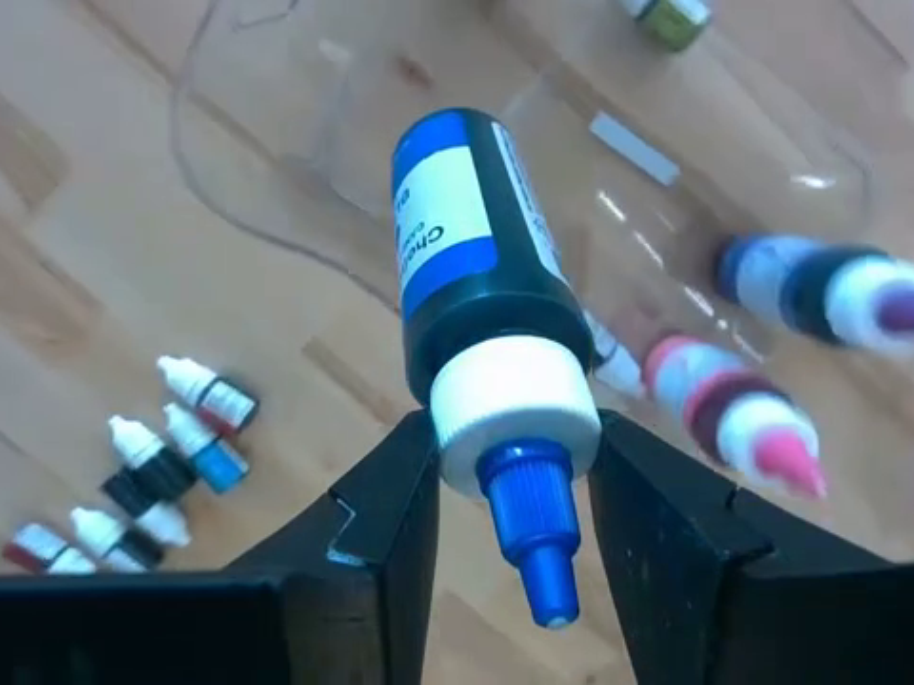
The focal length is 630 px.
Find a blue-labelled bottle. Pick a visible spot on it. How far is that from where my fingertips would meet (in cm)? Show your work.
Where the fingertips would meet: at (528, 446), depth ≈ 10.9 cm
Blue-labelled bottle: at (497, 341), depth ≈ 10.2 cm
Forward = object depth - fingertip depth = 10.2 - 10.9 = -0.7 cm
Right of the fingertips ≈ -0.6 cm
Down from the fingertips ≈ -1.8 cm
Straight-line distance = sqrt(forward^2 + right^2 + down^2) = sqrt((-0.7)^2 + (-0.6)^2 + (-1.8)^2) = 2.0 cm
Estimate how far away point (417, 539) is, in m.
0.08
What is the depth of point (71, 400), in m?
0.30
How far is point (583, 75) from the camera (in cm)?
26.8
